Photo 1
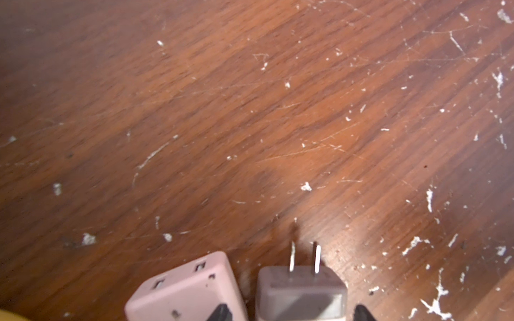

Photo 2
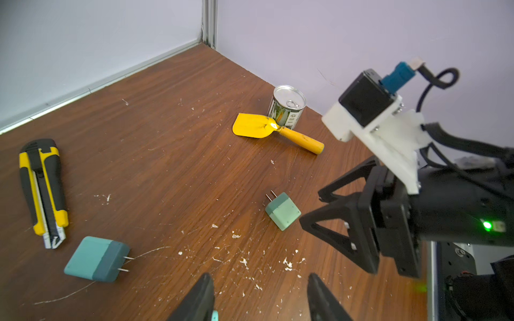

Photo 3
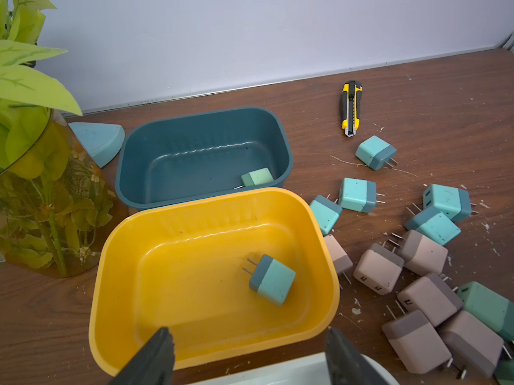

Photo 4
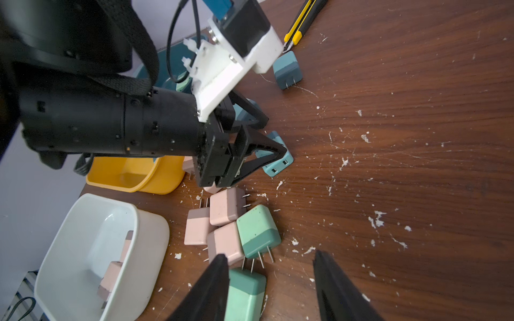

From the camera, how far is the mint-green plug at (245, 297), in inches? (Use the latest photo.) 7.5 inches.
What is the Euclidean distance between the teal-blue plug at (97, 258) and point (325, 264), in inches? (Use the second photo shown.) 12.1 inches.
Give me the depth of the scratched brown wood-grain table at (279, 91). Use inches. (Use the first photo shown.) 4.8 inches.
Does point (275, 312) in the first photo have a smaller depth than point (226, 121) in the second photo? Yes.
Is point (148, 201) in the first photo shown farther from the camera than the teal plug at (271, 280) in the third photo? No.
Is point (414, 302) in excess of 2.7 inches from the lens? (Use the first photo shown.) Yes.
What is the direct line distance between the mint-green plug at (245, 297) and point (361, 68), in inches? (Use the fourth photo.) 12.9 inches.
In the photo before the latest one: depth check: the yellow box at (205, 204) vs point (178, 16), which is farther Point (178, 16).
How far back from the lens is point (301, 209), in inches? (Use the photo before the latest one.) 10.6 inches.
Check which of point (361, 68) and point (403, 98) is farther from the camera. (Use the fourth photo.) Point (361, 68).
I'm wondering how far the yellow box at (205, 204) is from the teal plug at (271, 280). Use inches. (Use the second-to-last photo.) 4.7 inches.
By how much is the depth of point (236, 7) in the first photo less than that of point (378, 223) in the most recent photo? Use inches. 2.7 inches.
